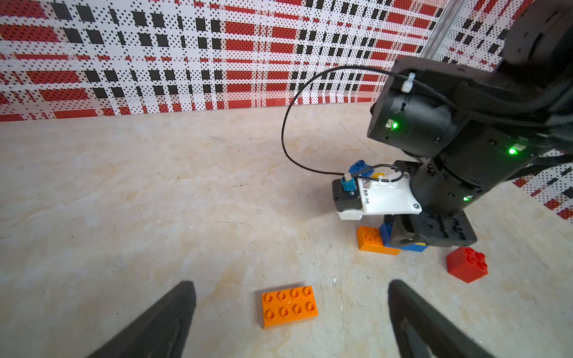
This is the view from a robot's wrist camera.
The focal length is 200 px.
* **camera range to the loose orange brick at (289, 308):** 0.23 m
